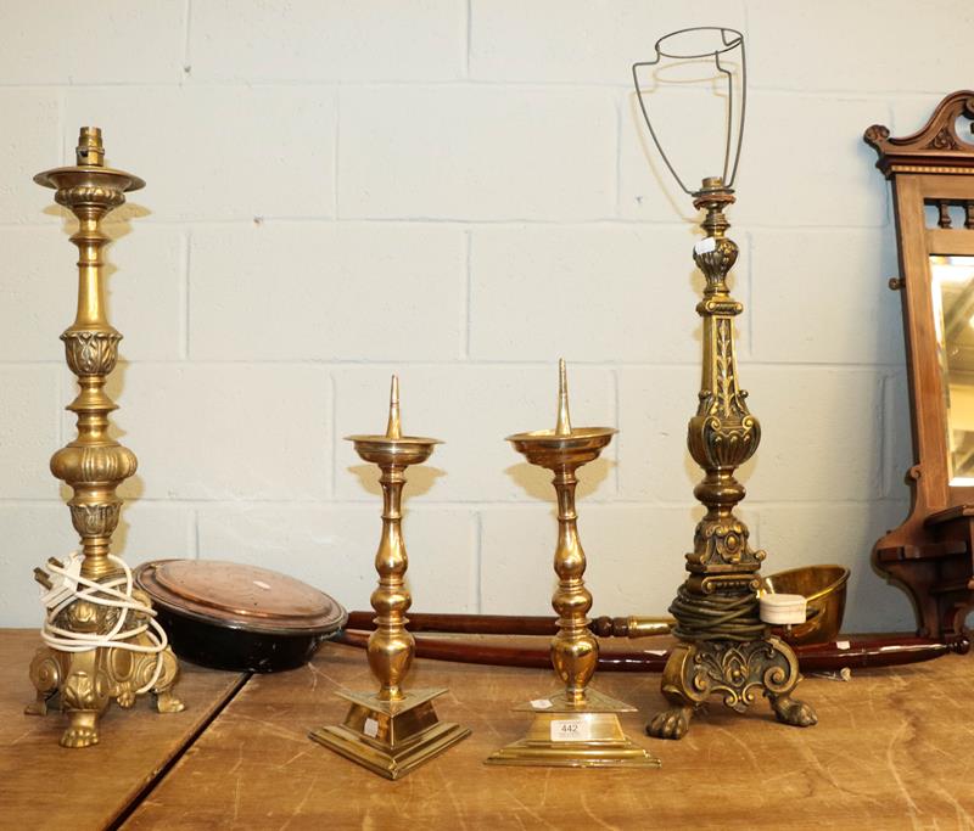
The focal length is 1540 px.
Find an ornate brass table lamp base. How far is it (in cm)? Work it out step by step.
Position in the image: (95, 472)
Edges: (85, 127), (95, 740)
Size in pixels = √((95 − 85)² + (740 − 127)²) = 613 px
True size ≈ 72.5 cm
Depth = focal length × true size / size in pixels = 1540 × 72.5 / 613 = 182.1 cm
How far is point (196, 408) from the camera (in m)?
2.339
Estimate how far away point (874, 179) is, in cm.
236.4
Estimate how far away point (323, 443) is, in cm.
234.4
